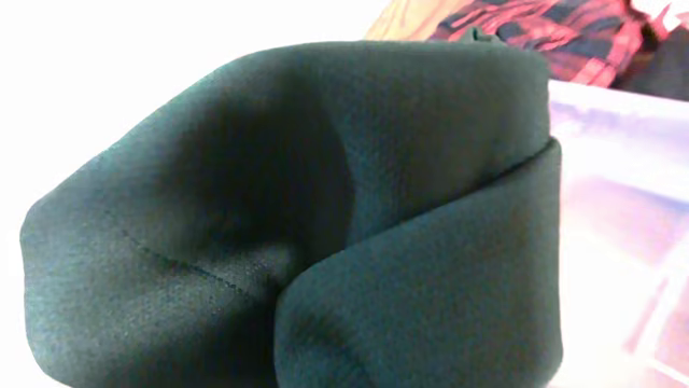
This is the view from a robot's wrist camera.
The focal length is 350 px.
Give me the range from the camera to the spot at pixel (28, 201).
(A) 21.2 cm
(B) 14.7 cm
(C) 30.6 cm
(C)
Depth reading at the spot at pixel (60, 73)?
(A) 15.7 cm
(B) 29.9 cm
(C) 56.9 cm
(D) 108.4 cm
(B)
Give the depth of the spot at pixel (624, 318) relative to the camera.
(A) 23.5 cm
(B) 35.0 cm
(A)
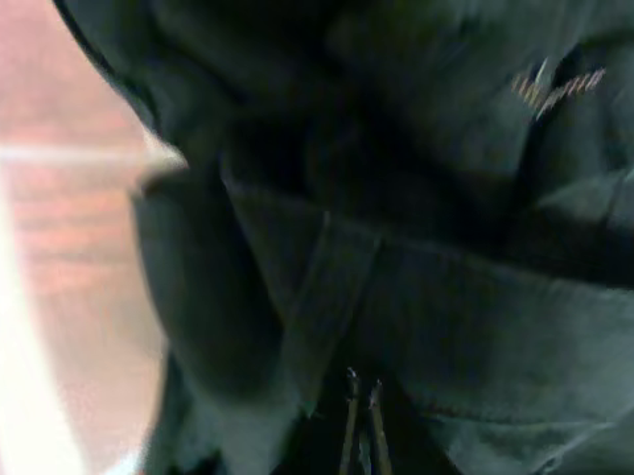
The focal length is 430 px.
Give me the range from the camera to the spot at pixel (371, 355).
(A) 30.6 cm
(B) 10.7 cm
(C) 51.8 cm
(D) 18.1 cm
(B)
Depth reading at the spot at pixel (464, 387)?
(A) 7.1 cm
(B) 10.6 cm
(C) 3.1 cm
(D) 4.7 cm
(B)
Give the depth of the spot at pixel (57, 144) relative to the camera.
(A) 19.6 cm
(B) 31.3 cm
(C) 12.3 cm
(A)
